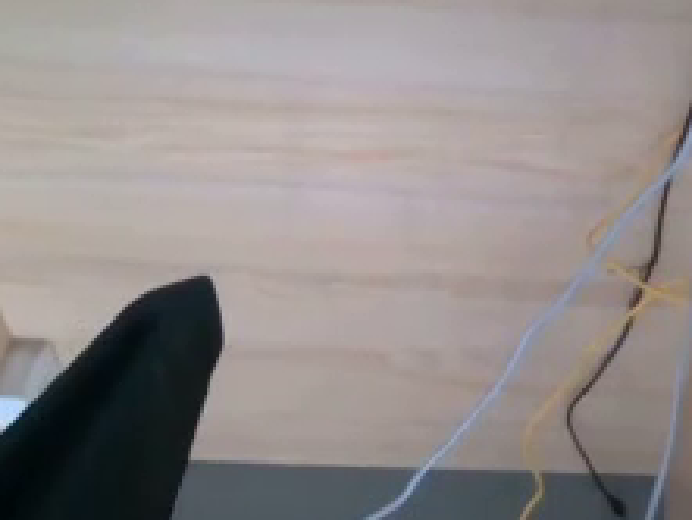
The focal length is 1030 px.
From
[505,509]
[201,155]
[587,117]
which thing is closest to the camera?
[587,117]

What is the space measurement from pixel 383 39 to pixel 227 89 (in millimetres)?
145

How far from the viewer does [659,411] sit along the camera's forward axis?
3.653 ft

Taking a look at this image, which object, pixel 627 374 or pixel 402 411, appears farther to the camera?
pixel 402 411

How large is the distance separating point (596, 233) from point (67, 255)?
51.1 centimetres

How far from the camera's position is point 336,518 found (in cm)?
120.7

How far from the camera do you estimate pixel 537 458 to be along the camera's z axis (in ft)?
3.963

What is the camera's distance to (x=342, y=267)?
3.473ft

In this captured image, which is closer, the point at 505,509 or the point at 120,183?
the point at 120,183

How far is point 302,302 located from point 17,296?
285mm

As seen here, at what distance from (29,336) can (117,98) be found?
335 millimetres

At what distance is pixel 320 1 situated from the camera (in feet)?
2.879

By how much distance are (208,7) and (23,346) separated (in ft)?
1.482

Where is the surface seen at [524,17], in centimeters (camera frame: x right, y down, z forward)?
(14.2, -19.0, 85.5)

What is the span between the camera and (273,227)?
1037 millimetres

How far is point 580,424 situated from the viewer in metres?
1.148

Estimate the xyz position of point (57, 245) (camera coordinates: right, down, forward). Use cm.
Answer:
(-26.8, -0.9, 109.5)

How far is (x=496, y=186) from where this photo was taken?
0.966 meters

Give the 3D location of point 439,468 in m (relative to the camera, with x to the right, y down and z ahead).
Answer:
(0.109, 0.245, 1.234)

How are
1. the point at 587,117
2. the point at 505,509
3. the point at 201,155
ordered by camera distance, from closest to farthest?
the point at 587,117, the point at 201,155, the point at 505,509

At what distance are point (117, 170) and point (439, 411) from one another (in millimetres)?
420

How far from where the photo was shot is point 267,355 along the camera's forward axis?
115.6 centimetres
